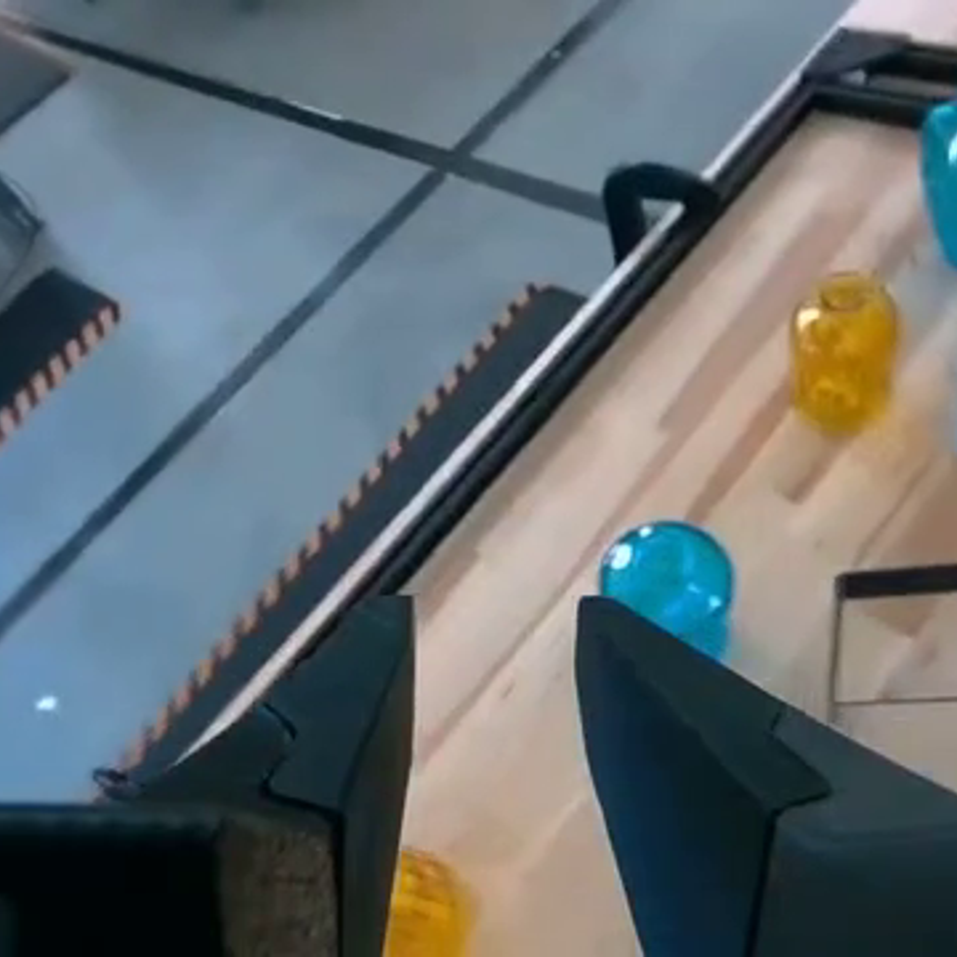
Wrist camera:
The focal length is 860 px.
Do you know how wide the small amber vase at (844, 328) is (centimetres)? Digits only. 5.8
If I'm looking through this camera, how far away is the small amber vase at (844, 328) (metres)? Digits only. 0.492
